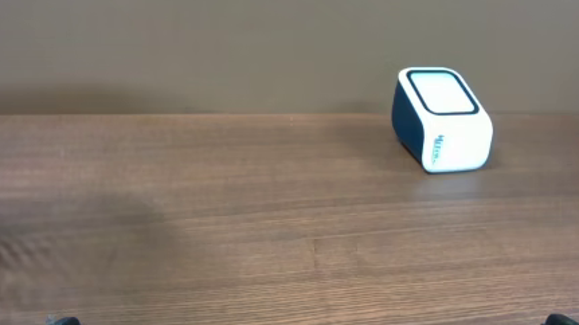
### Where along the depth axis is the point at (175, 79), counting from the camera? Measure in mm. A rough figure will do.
About 584 millimeters.

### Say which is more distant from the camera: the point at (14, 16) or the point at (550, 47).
Farther: the point at (550, 47)

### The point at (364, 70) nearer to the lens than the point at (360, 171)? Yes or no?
No

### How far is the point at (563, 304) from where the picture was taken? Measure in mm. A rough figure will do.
Approximately 319 millimeters.

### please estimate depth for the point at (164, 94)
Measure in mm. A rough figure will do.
Somewhere near 591 millimeters.

